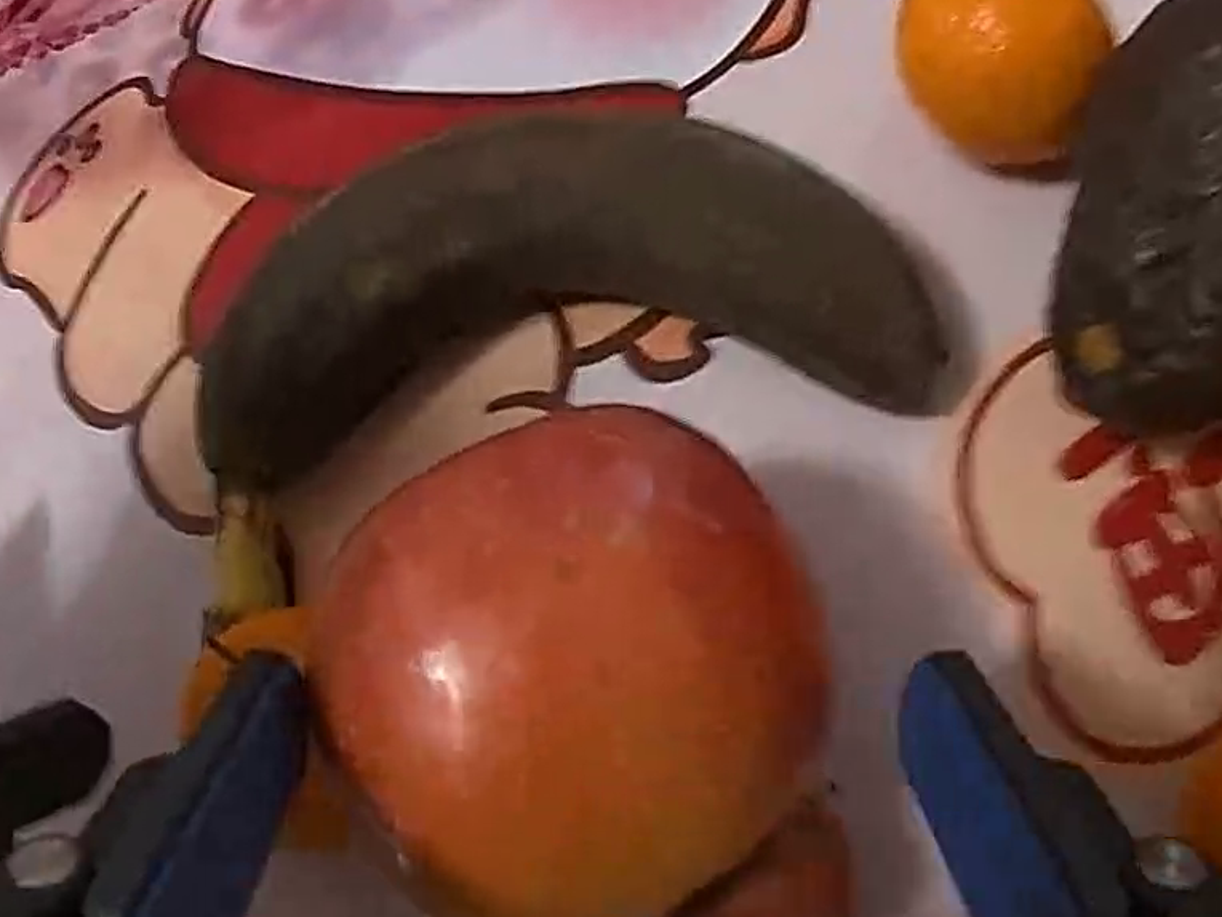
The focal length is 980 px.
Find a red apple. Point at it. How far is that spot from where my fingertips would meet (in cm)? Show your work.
Where the fingertips would meet: pixel (613, 672), depth ≈ 12.9 cm
Red apple: pixel (587, 679), depth ≈ 9.1 cm
Forward = object depth - fingertip depth = 9.1 - 12.9 = -3.8 cm
Right of the fingertips ≈ -0.3 cm
Down from the fingertips ≈ -1.0 cm
Straight-line distance = sqrt(forward^2 + right^2 + down^2) = sqrt((-3.8)^2 + (-0.3)^2 + (-1.0)^2) = 3.9 cm
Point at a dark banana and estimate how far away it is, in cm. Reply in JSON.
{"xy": [571, 263], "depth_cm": 16.1}
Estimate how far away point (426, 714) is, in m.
0.10
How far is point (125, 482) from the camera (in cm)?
19.6
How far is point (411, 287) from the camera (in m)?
0.16
